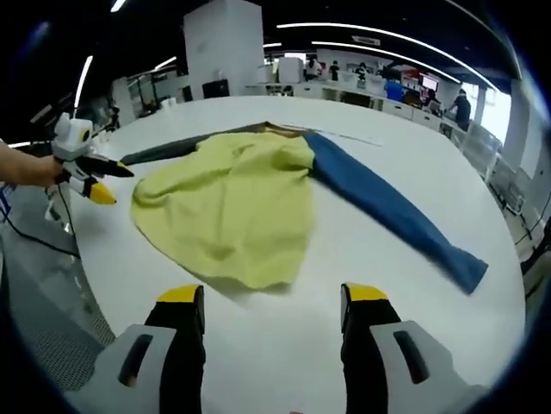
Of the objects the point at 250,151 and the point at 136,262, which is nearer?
the point at 136,262

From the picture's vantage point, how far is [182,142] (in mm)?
435

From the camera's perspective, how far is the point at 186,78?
8.715 feet

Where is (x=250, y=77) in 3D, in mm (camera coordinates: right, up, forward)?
(-367, 2255, 2564)

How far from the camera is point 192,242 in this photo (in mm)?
184

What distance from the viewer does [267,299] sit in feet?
0.472

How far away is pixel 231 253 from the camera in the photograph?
162 mm

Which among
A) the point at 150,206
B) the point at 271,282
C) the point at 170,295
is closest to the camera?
the point at 170,295

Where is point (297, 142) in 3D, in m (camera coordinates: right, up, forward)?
(0.053, 0.137, 0.366)

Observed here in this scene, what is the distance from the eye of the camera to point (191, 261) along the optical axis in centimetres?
16.9

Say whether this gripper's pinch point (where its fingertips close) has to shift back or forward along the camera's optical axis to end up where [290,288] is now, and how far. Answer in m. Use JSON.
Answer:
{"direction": "forward", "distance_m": 0.024}

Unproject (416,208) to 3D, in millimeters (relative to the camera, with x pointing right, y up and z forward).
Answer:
(214, -1, 210)

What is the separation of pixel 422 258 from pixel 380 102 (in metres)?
2.435

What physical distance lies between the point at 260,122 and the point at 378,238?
0.488 metres

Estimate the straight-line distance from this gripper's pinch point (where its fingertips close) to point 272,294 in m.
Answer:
0.031

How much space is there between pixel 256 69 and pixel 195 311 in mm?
2863

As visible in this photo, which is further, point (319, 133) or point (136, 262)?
point (319, 133)

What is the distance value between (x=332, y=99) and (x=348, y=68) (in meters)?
3.709

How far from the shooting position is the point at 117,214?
237 millimetres

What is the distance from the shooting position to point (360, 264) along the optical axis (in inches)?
6.42

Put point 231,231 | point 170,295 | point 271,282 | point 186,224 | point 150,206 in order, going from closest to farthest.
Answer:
point 170,295
point 271,282
point 231,231
point 186,224
point 150,206

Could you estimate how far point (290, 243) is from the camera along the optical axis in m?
0.182

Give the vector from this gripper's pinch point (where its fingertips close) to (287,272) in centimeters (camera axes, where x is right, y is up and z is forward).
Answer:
(0.2, -0.3, 3.1)

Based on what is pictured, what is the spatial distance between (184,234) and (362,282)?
0.198m

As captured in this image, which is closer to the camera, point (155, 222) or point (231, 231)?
point (231, 231)

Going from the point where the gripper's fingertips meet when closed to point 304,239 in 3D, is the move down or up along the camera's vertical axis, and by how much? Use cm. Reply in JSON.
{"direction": "up", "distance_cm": 2.2}

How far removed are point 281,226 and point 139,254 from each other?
181 millimetres
